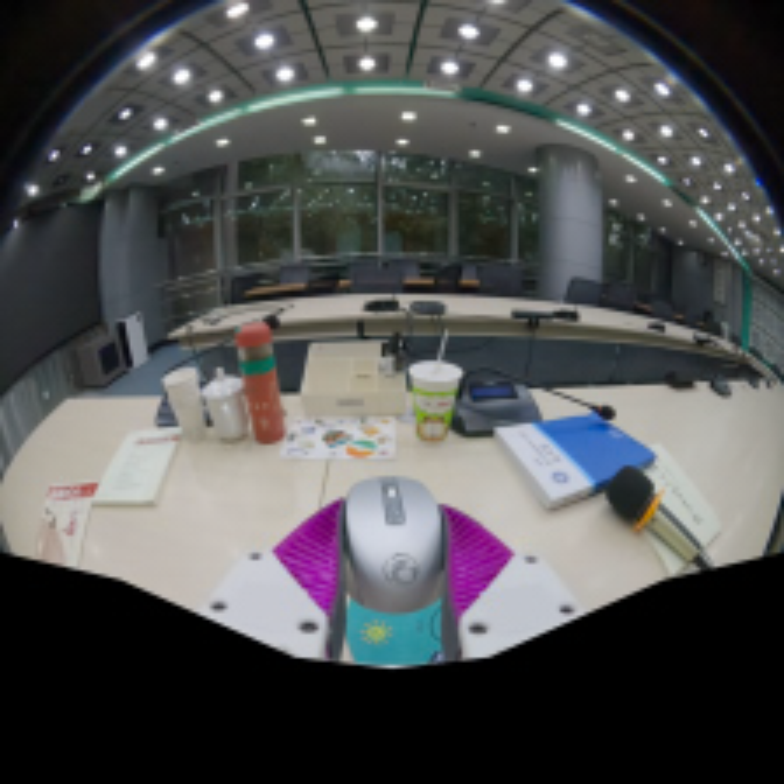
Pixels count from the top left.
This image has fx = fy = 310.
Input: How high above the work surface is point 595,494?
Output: Its height is 0.000 m.
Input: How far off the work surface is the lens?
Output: The camera is at 0.326 m.
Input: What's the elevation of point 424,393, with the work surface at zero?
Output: Its height is 0.106 m.
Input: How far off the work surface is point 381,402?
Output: Its height is 0.031 m.
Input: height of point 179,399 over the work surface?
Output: It's 0.099 m up.
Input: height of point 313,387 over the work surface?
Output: Its height is 0.057 m.
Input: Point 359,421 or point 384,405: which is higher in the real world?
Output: It's point 384,405.
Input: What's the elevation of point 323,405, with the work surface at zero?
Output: It's 0.028 m up.
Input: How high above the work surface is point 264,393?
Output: Its height is 0.103 m.
